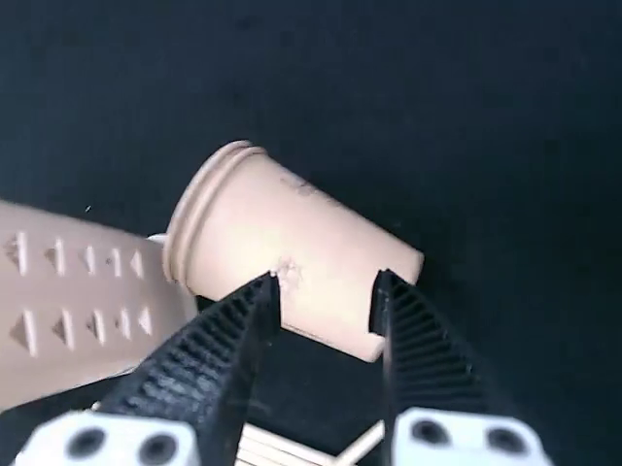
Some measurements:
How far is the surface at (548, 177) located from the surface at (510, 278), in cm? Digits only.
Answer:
5.0
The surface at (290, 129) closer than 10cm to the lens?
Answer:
No
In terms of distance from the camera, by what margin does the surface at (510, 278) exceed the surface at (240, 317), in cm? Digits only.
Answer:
9.0
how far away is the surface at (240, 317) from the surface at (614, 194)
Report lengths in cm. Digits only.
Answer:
17.9
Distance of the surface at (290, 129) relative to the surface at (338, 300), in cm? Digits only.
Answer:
10.7
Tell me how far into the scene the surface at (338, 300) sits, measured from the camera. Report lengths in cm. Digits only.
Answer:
17.5
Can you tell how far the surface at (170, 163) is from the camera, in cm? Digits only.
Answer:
25.8
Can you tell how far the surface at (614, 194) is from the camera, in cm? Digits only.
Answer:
19.7
